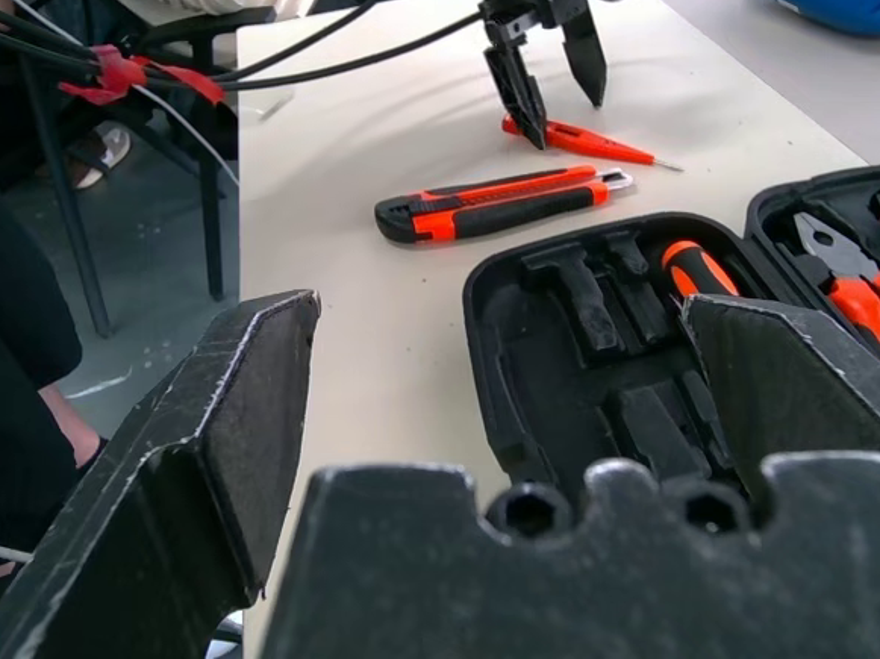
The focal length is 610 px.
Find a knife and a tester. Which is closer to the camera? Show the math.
Knife: at (502, 205), depth ≈ 35.0 cm
Tester: at (585, 140), depth ≈ 39.5 cm
Compare the depths: 35.0 < 39.5
Closer: knife
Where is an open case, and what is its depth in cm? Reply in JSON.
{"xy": [623, 373], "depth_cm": 27.0}
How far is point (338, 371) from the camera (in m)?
0.30
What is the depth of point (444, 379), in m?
0.29
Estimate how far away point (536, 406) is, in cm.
26.4
